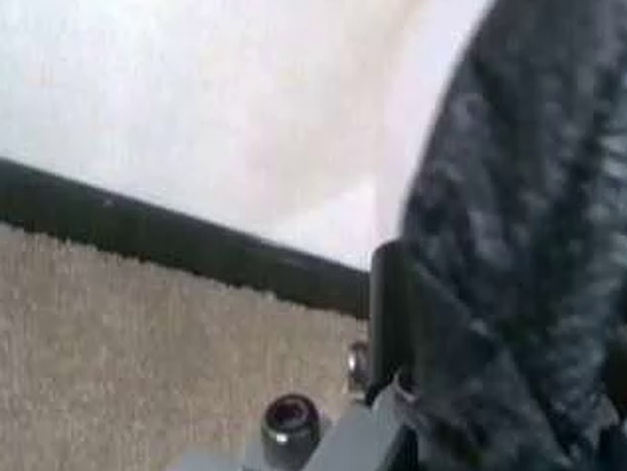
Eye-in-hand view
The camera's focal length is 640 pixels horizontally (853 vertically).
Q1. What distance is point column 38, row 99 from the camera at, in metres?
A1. About 0.419 metres

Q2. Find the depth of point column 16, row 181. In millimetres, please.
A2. About 471 millimetres

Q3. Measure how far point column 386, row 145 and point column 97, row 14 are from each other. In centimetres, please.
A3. About 19.2 centimetres

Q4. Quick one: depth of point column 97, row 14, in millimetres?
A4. About 370 millimetres

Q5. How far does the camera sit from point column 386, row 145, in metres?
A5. About 0.447 metres

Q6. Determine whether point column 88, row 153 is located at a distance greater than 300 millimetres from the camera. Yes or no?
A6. Yes

